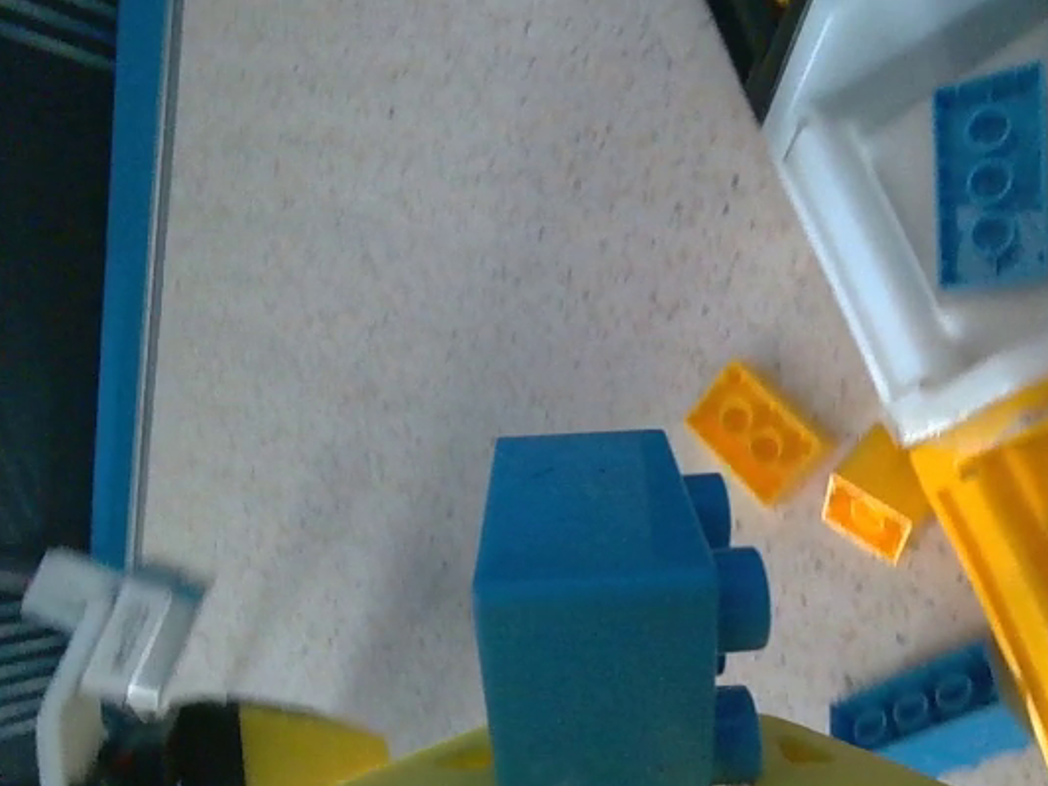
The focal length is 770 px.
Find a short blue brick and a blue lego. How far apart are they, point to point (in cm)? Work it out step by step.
Short blue brick: at (938, 720), depth ≈ 25.5 cm
Blue lego: at (989, 121), depth ≈ 23.5 cm
Offset across the image ≈ 19.1 cm
Depth offset = 25.5 − 23.5 = 2.0 cm
Total distance = √(offset across the image² + depth offset²) = √(19.1² + 2.0²) = 19.2 cm
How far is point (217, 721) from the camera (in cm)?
30.5
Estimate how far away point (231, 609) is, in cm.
52.1
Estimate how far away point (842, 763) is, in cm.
7.6
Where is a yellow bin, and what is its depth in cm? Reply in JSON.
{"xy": [1039, 523], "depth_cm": 24.0}
